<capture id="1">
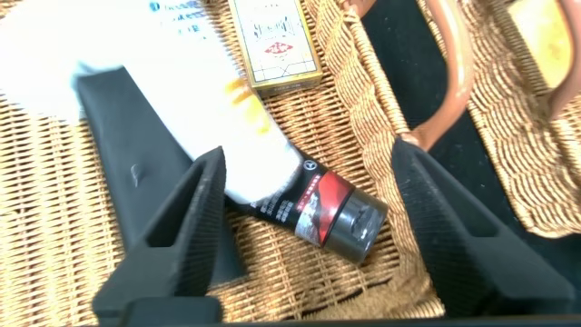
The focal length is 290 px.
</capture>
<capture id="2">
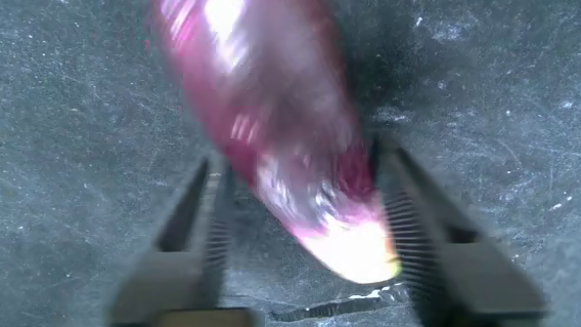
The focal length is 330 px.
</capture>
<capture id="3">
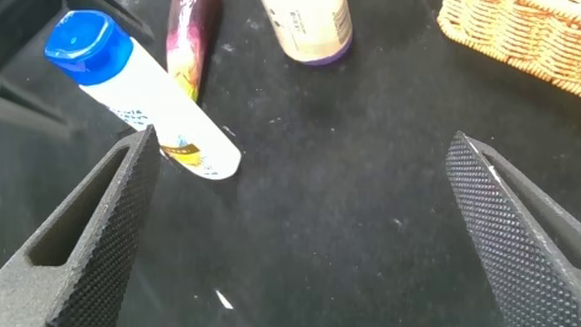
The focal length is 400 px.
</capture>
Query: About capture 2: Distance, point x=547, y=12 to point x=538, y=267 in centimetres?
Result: 14.7 centimeters.
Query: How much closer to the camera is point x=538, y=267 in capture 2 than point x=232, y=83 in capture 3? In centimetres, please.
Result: 17.6 centimeters.
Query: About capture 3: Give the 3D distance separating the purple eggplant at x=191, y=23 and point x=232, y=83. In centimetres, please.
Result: 7.0 centimeters.
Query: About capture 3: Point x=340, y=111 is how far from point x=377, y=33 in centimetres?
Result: 8.0 centimeters.
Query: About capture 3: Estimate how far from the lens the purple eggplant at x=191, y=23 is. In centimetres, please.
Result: 37.2 centimeters.
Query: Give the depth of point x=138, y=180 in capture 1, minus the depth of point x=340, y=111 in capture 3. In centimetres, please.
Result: -13.8 centimeters.
